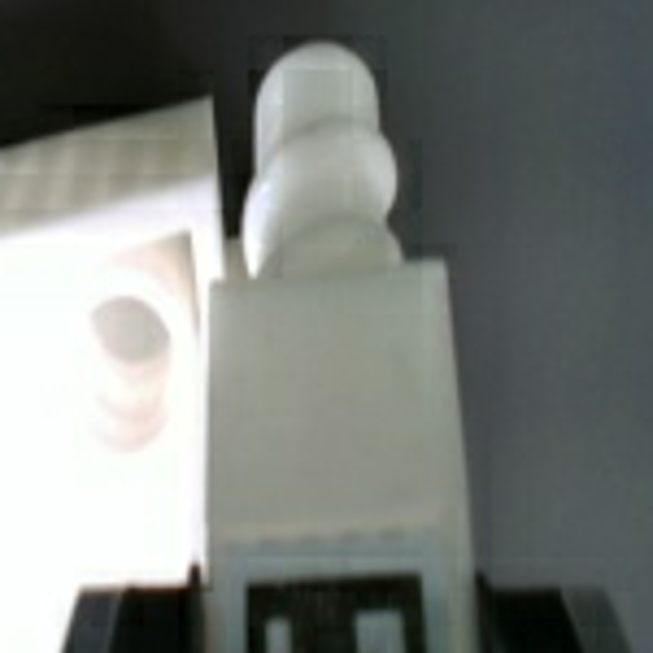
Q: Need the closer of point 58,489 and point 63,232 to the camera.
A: point 63,232
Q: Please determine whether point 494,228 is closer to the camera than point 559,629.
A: no
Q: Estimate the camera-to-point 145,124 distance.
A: about 17.4 centimeters
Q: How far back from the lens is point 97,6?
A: about 16.5 centimeters
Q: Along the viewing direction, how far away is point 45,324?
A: about 18.5 centimeters
